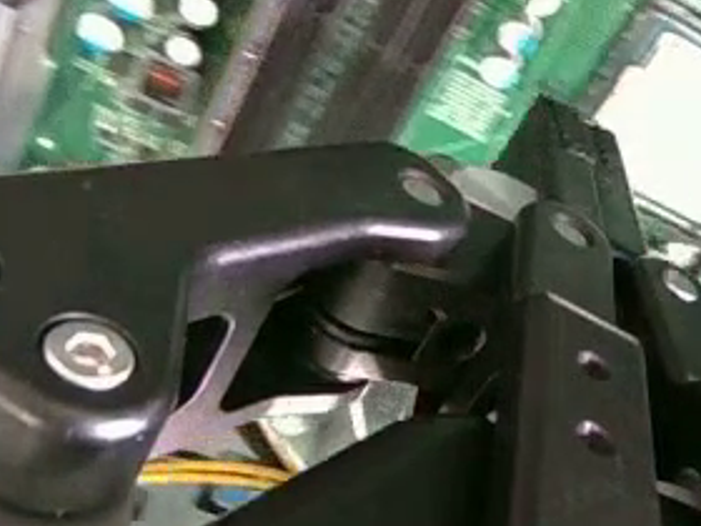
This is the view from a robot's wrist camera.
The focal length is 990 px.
1. How far away does the point at (346, 31) sit from the point where this was shot in inches?
7.7
2. How far away does the point at (311, 11) sit from the point where this was shot in inches?
7.5
3. How far away does the point at (361, 477) sit from the point where this was shot in inches?
3.1
4. How far away does the point at (214, 68) sit from the point where this was shot in inches?
8.0
